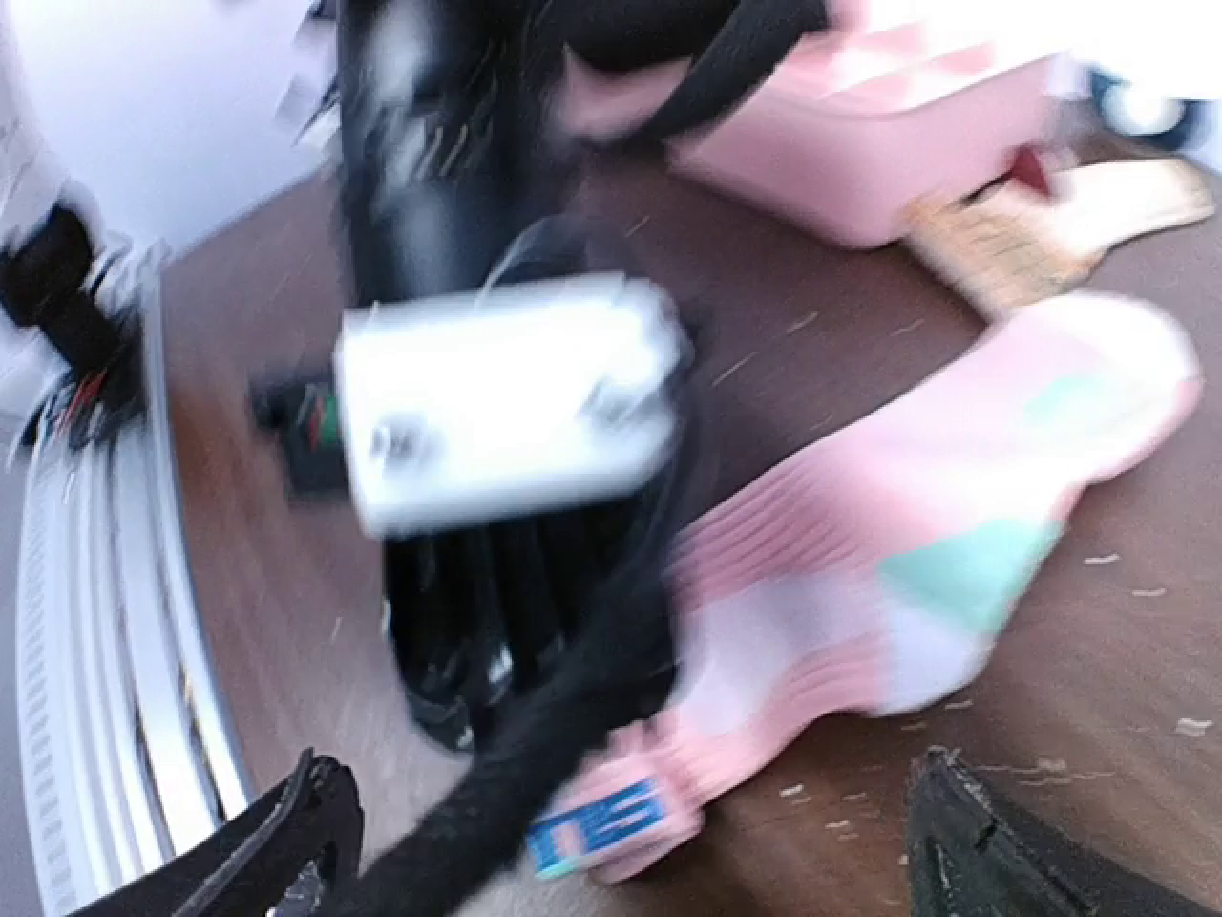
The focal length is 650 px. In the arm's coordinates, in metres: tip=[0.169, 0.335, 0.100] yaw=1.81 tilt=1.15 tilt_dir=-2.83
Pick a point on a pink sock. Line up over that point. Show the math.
Pink sock: pixel (825, 593)
Spot straight below the gripper: (631, 801)
Offset right in the picture: about 0.048 m
Offset up in the picture: about 0.071 m
Picture right, in the arm's axes = (cos(yaw), sin(yaw)) = (cos(1.81), sin(1.81)) = (-0.237, 0.972)
Picture up, in the arm's axes = (-sin(yaw), cos(yaw)) = (-0.972, -0.237)
Move = offset right * picture right + offset up * picture up = 0.048 * (-0.237, 0.972) + 0.071 * (-0.972, -0.237) = (-0.080, 0.030) m
New position = tip + move = (0.169, 0.335) + (-0.080, 0.030) = (0.089, 0.365) m
Distance to move = sqrt((-0.080)^2 + 0.030^2) = 0.085 m
Lined up to begin with (within 0.02 m)? 0.085 >= 0.02, so no
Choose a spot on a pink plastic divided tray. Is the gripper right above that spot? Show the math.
Pink plastic divided tray: pixel (905, 104)
Spot straight below the gripper: (631, 801)
Offset right in the picture: about 0.134 m
Offset up in the picture: about 0.258 m
Picture right, in the arm's axes = (cos(yaw), sin(yaw)) = (cos(1.81), sin(1.81)) = (-0.237, 0.972)
Picture up, in the arm's axes = (-sin(yaw), cos(yaw)) = (-0.972, -0.237)
Move = offset right * picture right + offset up * picture up = 0.134 * (-0.237, 0.972) + 0.258 * (-0.972, -0.237) = (-0.283, 0.069) m
New position = tip + move = (0.169, 0.335) + (-0.283, 0.069) = (-0.114, 0.404) m
Distance to move = sqrt((-0.283)^2 + 0.069^2) = 0.291 m
Lined up (within 0.02 m)? 0.291 >= 0.02, so no
